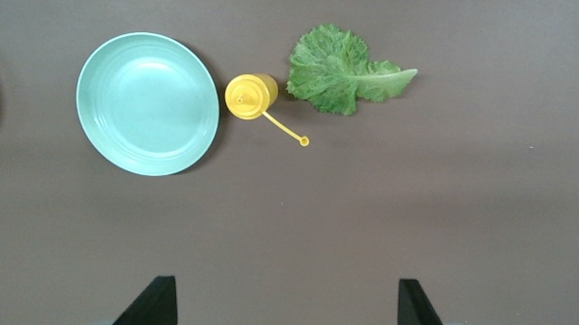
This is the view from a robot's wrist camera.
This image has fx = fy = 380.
**Compute the x-y correction (gripper frame, no approach) needed to point the gripper at the green lettuce leaf. (in mm) No need to be exact. Just the number. Use signs: + is right and down.**
40, -124

**From the wrist camera, does the yellow squeeze bottle show up left or right of the gripper?**
left

**To get the yellow squeeze bottle straight ahead of the gripper, up or down in its camera view?**
up

**Project the fingertip-to-green lettuce leaf vector onto the approach axis: how long is it? (in mm) No need to be exact. Just the number.**
371

**Project the fingertip-to-yellow squeeze bottle vector onto the approach axis: how long is it? (in mm) No need to be exact. Just the number.**
243

